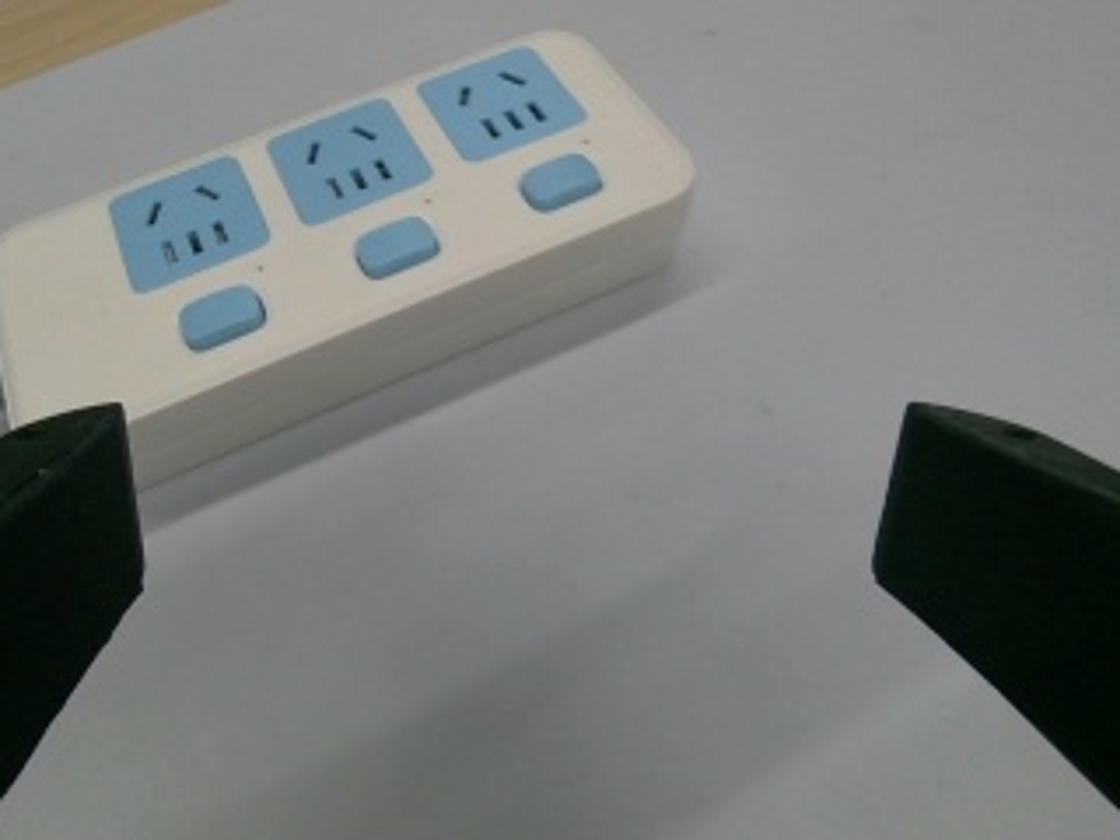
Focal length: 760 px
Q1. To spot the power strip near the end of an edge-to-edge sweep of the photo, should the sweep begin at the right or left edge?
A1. Right

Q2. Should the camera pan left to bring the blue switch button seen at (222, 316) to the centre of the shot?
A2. Yes

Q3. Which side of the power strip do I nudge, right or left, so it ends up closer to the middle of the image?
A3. Left

